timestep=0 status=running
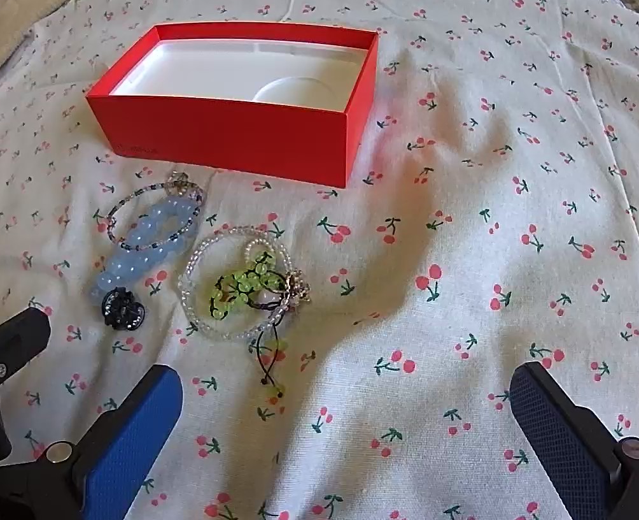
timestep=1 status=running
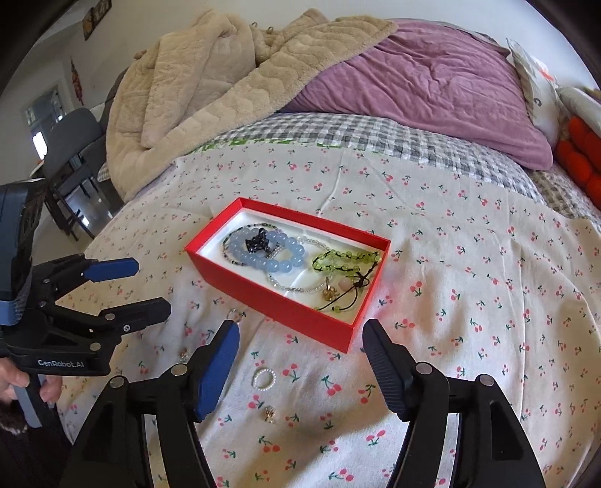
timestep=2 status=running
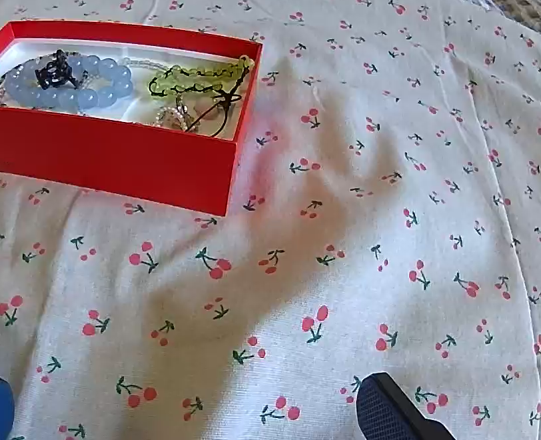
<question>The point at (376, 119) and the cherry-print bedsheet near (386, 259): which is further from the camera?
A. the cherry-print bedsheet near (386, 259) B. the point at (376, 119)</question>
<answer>B. the point at (376, 119)</answer>
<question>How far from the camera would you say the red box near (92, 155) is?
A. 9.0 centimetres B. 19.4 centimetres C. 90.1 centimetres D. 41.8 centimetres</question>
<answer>B. 19.4 centimetres</answer>
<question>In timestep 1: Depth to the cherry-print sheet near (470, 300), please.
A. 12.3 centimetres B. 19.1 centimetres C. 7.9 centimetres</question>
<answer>B. 19.1 centimetres</answer>
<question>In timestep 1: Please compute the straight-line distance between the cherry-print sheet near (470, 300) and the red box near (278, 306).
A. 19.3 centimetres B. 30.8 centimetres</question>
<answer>A. 19.3 centimetres</answer>
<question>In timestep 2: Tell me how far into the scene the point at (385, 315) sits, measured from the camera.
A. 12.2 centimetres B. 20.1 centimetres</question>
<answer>B. 20.1 centimetres</answer>
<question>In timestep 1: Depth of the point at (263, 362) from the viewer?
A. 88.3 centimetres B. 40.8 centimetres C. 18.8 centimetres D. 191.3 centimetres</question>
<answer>C. 18.8 centimetres</answer>
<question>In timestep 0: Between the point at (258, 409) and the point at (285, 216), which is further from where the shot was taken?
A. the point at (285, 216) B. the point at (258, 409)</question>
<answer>A. the point at (285, 216)</answer>
